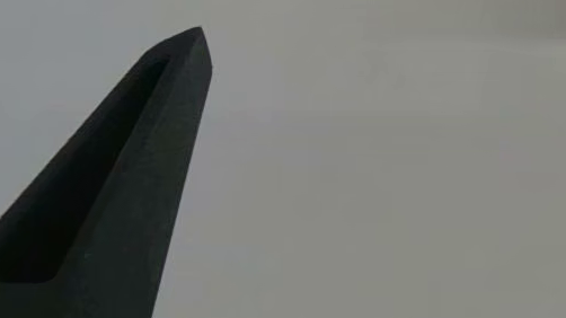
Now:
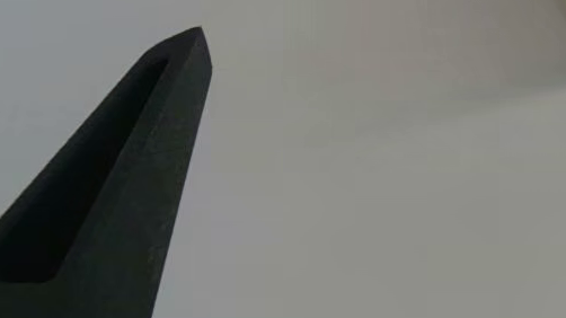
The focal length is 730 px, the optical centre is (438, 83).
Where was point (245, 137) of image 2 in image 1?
[238, 5]
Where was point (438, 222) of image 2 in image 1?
[434, 133]
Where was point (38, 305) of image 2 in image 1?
on the gripper
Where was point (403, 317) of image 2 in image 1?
[366, 216]
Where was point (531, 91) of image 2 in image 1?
out of view
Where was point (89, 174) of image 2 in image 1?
on the gripper
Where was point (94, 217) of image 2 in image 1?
on the gripper
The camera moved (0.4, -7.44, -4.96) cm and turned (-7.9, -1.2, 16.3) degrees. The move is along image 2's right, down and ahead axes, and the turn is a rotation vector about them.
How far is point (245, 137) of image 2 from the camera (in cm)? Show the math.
Same point in image 1: (238, 5)
Lens distortion: small
Corrected for the turn = (238, 5) rotated by (7.9, 1.2, -16.3) degrees = (222, -38)
Parallax in y = -38 - 137 = -175 px
Pixels from centre = -38 - 83 = -121 px
Depth = (focal length · move down - pixels from centre · move ahead) / parallax = (730 · (-7.44) - (-121) · (-4.96)) / (-175) = (-5431.2 - 600.16) / (-175) = -6031.36 / (-175) = 34.5 cm
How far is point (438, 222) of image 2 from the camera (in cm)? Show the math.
Same point in image 1: (434, 133)
Lens distortion: small
Corrected for the turn = (434, 133) rotated by (7.9, 1.2, -16.3) degrees = (449, 30)
Parallax in y = 30 - 222 = -192 px
Pixels from centre = 30 - 83 = -53 px
Depth = (focal length · move down - pixels from centre · move ahead) / parallax = (730 · (-7.44) - (-53) · (-4.96)) / (-192) = (-5431.2 - 262.88) / (-192) = -5694.08 / (-192) = 29.7 cm
